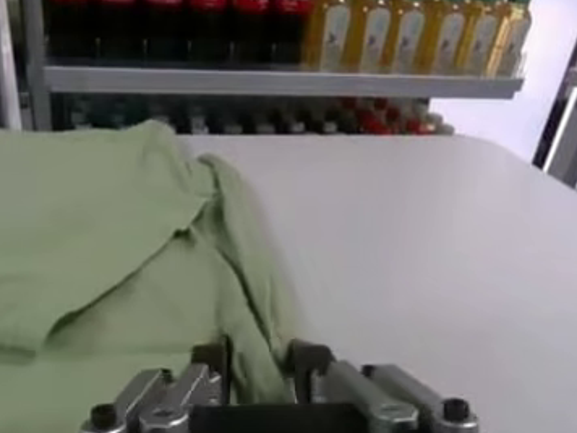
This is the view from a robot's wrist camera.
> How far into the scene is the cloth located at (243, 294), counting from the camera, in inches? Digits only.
10.4
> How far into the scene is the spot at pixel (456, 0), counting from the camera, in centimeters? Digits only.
98.4
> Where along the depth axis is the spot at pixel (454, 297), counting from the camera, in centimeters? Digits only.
29.4
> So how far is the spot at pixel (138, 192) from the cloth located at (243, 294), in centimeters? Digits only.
12.4
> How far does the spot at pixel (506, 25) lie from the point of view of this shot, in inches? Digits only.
40.6
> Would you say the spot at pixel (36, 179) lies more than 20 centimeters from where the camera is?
Yep.
